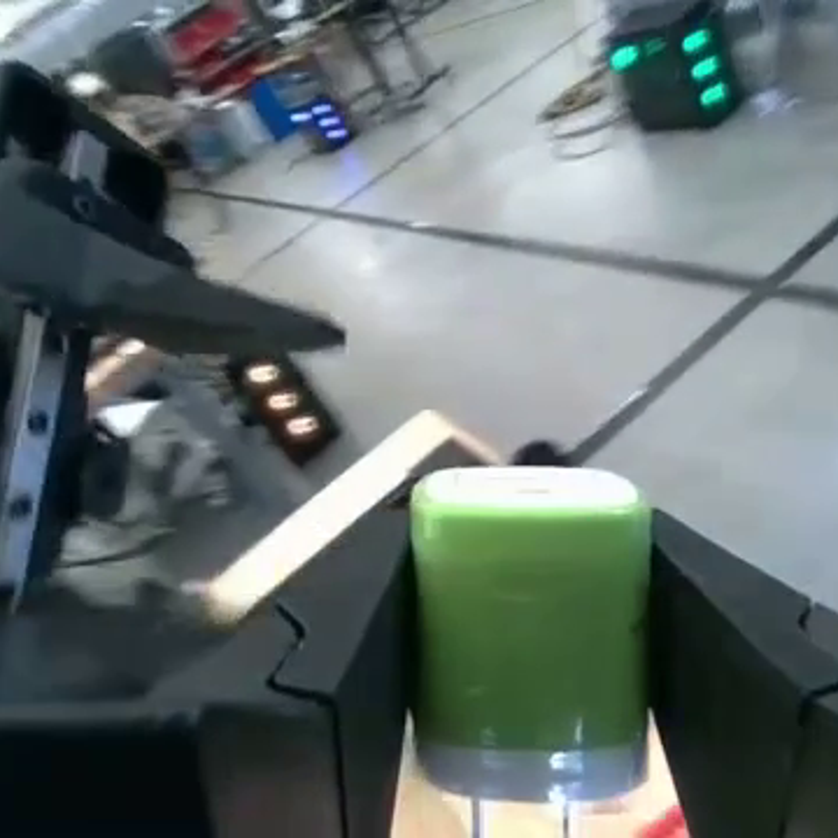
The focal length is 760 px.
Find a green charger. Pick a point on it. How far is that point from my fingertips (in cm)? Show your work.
Where the fingertips would meet: at (531, 543), depth ≈ 10.9 cm
Green charger: at (531, 536), depth ≈ 8.6 cm
Forward = object depth − fingertip depth = 8.6 − 10.9 = -2.3 cm
Right of the fingertips ≈ -0.2 cm
Down from the fingertips ≈ -0.5 cm
Straight-line distance = √(forward² + right² + down²) = √((-2.3)² + (-0.2)² + (-0.5)²) = 2.4 cm
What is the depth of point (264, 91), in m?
5.84
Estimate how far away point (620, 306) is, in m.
2.53
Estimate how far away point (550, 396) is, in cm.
231.5
